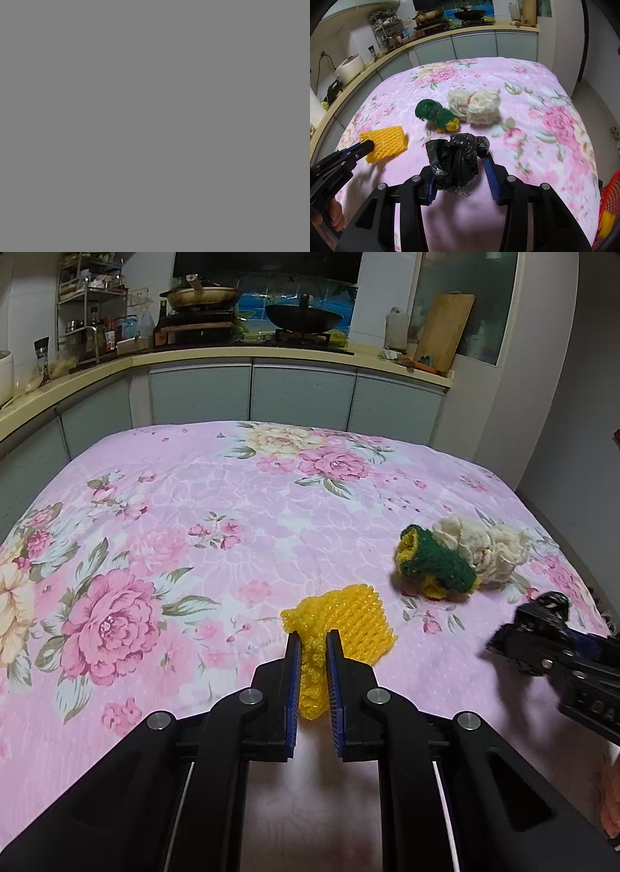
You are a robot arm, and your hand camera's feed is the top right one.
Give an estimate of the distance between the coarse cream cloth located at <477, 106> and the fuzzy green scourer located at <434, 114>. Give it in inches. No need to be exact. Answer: 2 in
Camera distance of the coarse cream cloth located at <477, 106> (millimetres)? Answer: 141 mm
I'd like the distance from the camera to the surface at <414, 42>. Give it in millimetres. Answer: 799 mm
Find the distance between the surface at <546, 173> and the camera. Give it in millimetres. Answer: 105 mm
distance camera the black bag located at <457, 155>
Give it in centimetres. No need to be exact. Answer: 9 cm
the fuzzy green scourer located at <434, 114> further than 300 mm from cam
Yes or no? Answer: no
